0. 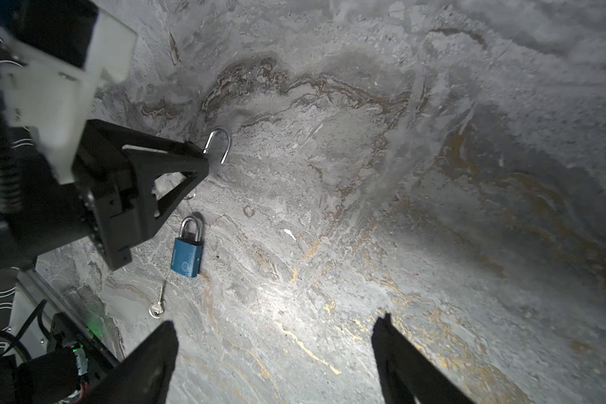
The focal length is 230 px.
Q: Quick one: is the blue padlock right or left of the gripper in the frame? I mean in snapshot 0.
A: Left.
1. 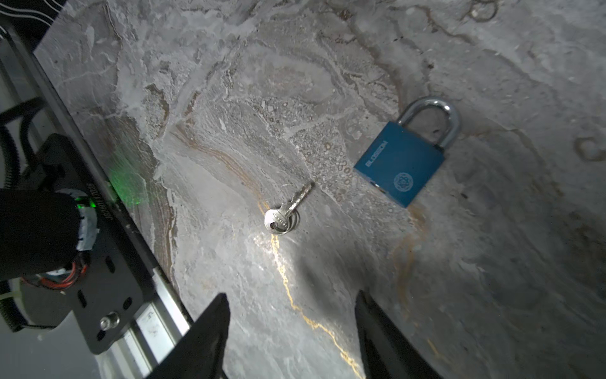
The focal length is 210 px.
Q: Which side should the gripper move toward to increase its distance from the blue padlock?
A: Left.
